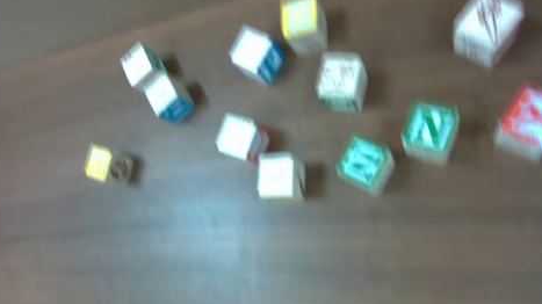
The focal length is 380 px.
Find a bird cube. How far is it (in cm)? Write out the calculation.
Position in the image: (490, 17)
Opposite edges: (460, 12), (513, 39)
Apparent size = sqrt((513 - 460)^2 + (39 - 12)^2) = 59 px
True size: about 4.0 cm
Depth = focal length * true size / apparent size = 380 * 4.0 / 59 = 25.8 cm
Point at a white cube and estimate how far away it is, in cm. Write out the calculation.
Position in the image: (342, 74)
Opposite edges: (318, 79), (366, 84)
Apparent size = sqrt((366 - 318)^2 + (84 - 79)^2) = 48 px
True size: about 3.7 cm
Depth = focal length * true size / apparent size = 380 * 3.7 / 48 = 29.3 cm
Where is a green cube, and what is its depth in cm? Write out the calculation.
Position in the image: (366, 165)
Opposite edges: (343, 152), (389, 175)
Apparent size = sqrt((389 - 343)^2 + (175 - 152)^2) = 51 px
True size: about 3.7 cm
Depth = focal length * true size / apparent size = 380 * 3.7 / 51 = 27.6 cm
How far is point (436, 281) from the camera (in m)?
0.27
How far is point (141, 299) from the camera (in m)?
0.38
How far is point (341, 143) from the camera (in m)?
0.31
